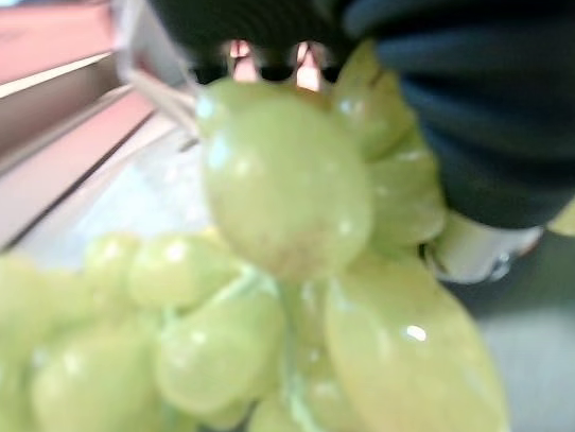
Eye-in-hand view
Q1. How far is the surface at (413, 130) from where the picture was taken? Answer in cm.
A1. The depth is 7.5 cm.

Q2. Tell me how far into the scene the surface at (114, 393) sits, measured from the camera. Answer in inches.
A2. Somewhere near 2.8 in.

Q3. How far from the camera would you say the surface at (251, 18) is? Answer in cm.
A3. Close to 7.4 cm.

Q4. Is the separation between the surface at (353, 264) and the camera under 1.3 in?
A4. Nope

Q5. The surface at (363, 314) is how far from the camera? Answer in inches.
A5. Roughly 2.7 in from the viewpoint.

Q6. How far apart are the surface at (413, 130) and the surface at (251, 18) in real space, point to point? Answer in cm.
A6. They're about 4.3 cm apart.

